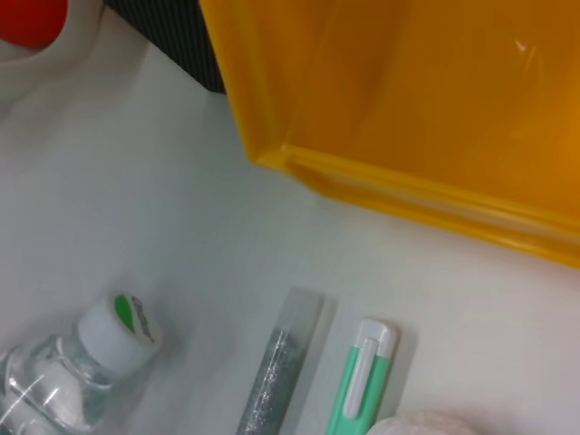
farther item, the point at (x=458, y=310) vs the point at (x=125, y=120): The point at (x=125, y=120).
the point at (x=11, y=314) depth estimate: 11.4 inches.
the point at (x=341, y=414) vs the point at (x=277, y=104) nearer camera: The point at (x=277, y=104).
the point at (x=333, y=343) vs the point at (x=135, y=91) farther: The point at (x=135, y=91).
